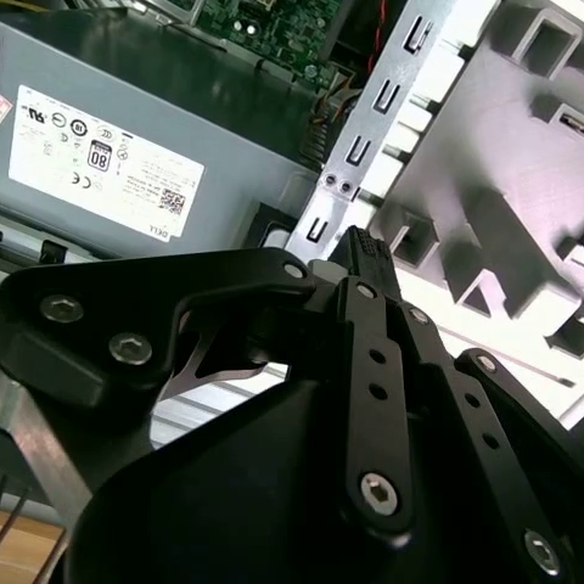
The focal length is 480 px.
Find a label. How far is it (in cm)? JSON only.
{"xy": [71, 155], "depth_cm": 20.3}
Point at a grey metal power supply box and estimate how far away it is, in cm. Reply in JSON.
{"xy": [127, 139], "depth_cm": 19.9}
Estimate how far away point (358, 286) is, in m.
0.12
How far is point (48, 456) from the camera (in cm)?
7.1
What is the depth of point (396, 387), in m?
0.09
